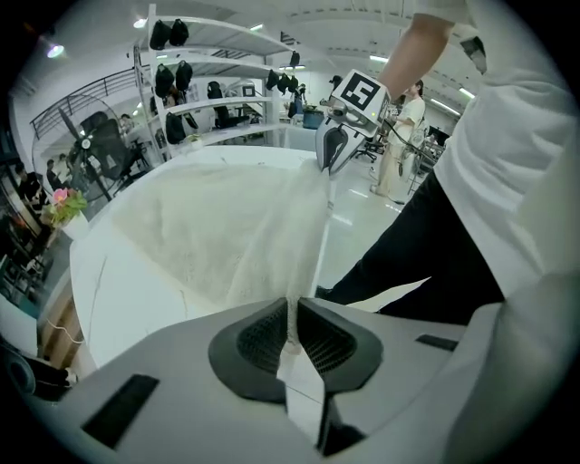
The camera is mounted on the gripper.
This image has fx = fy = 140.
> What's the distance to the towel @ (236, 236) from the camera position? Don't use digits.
Seventeen centimetres
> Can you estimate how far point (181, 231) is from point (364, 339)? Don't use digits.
Twenty-four centimetres
